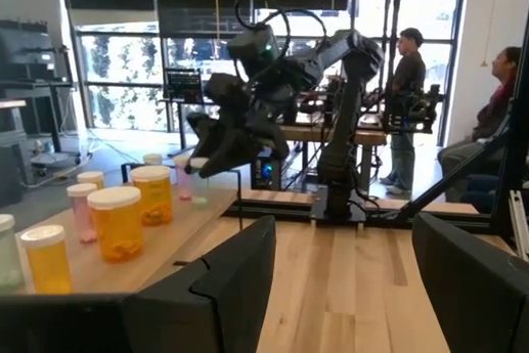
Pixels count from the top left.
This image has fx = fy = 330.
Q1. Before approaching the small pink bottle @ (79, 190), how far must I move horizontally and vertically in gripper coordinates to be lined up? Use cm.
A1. left by 26.0; down by 8.3

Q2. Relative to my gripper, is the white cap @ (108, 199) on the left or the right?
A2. left

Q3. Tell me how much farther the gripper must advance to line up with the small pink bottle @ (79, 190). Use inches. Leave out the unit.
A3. 8.8

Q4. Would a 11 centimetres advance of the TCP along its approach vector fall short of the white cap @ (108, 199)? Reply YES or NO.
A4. YES

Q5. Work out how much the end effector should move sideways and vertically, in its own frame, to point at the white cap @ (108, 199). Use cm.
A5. left by 20.7; down by 7.6

